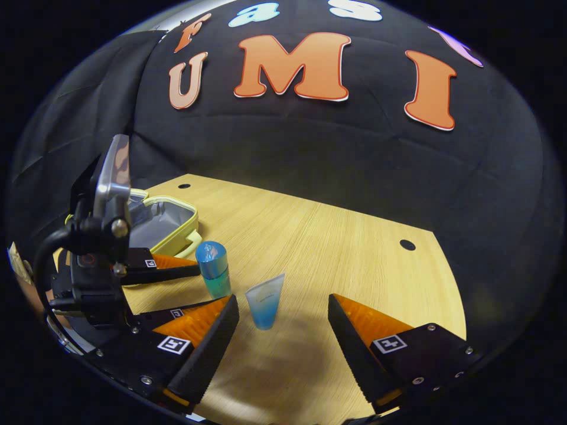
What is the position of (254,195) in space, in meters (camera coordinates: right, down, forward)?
(-0.105, -0.072, 0.676)

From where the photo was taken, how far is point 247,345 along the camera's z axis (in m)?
0.22

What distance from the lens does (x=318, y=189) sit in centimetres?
62.0

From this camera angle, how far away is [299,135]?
20.79 inches

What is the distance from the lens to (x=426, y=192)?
1.479 feet

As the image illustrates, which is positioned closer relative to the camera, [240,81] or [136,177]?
[240,81]

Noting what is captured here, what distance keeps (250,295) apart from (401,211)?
1.804 feet

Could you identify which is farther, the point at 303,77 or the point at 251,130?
the point at 251,130

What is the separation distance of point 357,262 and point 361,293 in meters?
0.09

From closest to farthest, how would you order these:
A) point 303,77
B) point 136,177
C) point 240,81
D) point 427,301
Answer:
1. point 427,301
2. point 303,77
3. point 240,81
4. point 136,177

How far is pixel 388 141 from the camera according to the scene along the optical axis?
42.7cm

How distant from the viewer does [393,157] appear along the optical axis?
0.45m

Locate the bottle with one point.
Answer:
(214,268)

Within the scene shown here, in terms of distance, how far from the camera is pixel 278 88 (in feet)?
1.48

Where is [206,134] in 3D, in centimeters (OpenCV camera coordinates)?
(-30.4, -35.1, 65.0)

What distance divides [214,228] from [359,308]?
0.44 meters

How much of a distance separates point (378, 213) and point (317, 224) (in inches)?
8.90

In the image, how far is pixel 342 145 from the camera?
0.50m
